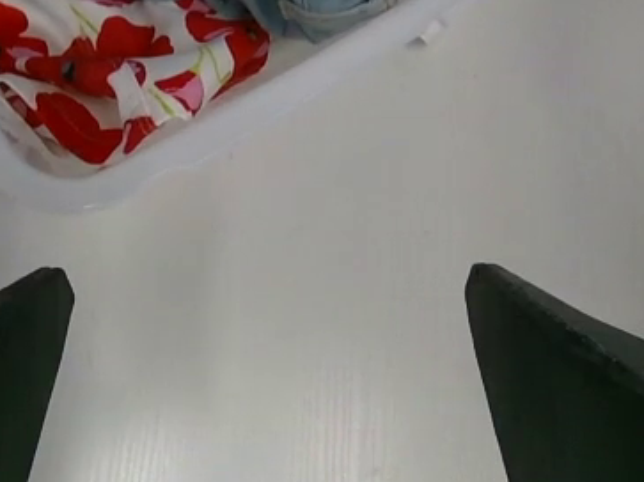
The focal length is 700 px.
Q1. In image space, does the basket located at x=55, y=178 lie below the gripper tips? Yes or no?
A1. no

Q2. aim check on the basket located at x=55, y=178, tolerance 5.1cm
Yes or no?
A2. no

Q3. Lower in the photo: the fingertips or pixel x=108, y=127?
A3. the fingertips

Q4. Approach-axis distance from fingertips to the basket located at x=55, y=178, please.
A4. 8.9cm

